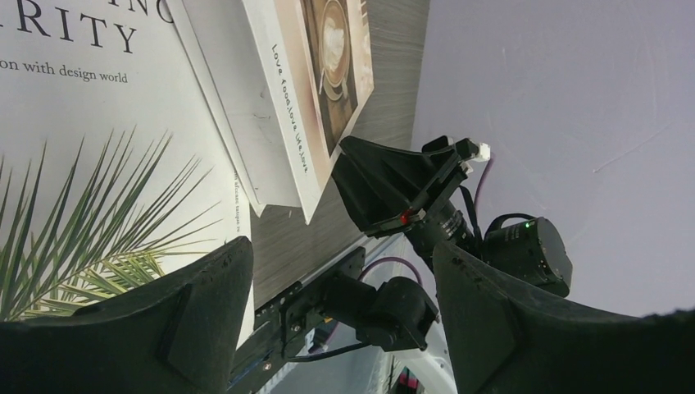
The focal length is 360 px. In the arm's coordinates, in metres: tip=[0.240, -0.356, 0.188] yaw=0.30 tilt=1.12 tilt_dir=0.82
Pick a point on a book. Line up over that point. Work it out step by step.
Book: pixel (279, 52)
Where the gripper would land: (181, 195)
Offset right in the picture ≈ 0.057 m
Offset up in the picture ≈ 0.071 m
Picture right, in the arm's axes = (cos(yaw), sin(yaw)) = (cos(0.30), sin(0.30)) = (0.955, 0.296)
Picture up, in the arm's axes = (-sin(yaw), cos(yaw)) = (-0.296, 0.955)
Move = offset right · picture right + offset up · picture up = 0.057 · (0.955, 0.296) + 0.071 · (-0.296, 0.955) = (0.033, 0.085) m
Target = tip + move = (0.240, -0.356) + (0.033, 0.085) = (0.273, -0.271) m
Distance to move = √(0.033² + 0.085²) = 0.091 m
Lined up before moving (within 0.02 m)? 0.091 ≥ 0.02, so no
